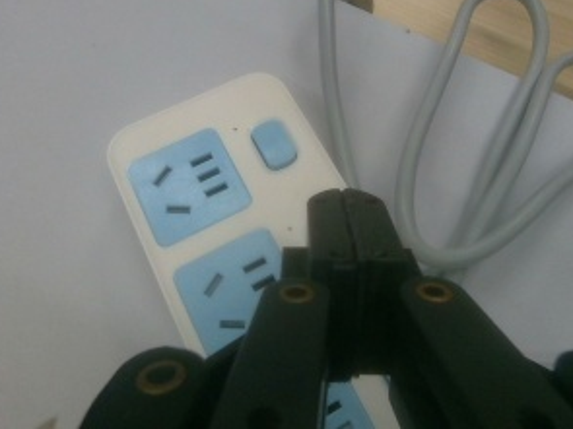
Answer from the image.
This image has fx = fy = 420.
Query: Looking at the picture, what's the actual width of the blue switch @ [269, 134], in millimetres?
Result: 12 mm.
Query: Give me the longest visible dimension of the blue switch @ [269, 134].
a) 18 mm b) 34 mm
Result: a
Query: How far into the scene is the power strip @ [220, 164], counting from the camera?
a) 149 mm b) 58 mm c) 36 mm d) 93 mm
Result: a
